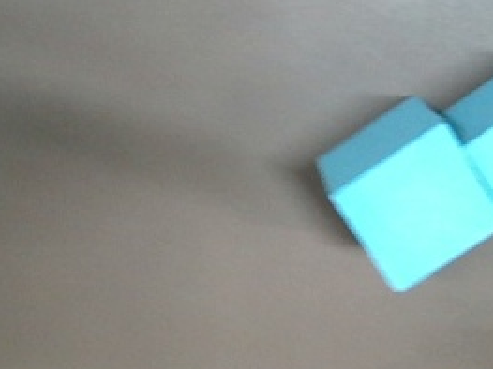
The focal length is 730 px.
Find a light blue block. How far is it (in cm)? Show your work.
Location: (405, 186)
Edge pixels: (366, 128), (453, 259)
Size in the image = √((453 − 366)² + (259 − 128)²) = 157 px
True size ≈ 7.5 cm
Distance = focal length × true size / size in the image = 730 × 7.5 / 157 = 34.9 cm
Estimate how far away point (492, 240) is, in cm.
39.8
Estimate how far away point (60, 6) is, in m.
0.352
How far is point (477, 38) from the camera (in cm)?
37.0
